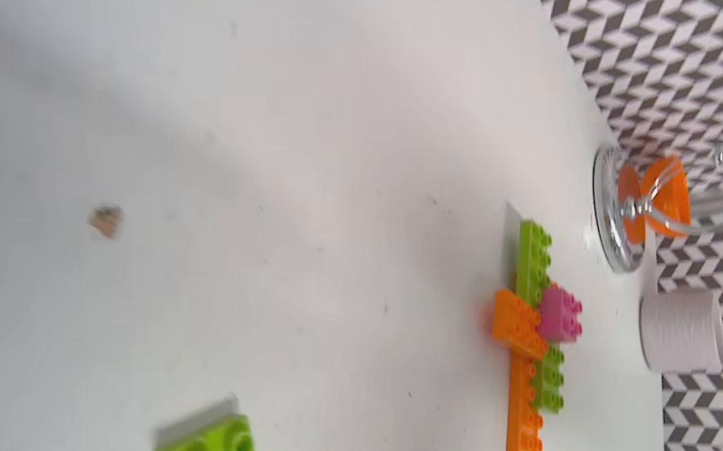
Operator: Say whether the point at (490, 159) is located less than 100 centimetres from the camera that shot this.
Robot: Yes
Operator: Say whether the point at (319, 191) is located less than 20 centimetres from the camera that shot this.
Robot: No
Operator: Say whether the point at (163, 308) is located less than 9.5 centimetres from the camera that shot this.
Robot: No
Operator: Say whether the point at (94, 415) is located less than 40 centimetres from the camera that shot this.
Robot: Yes
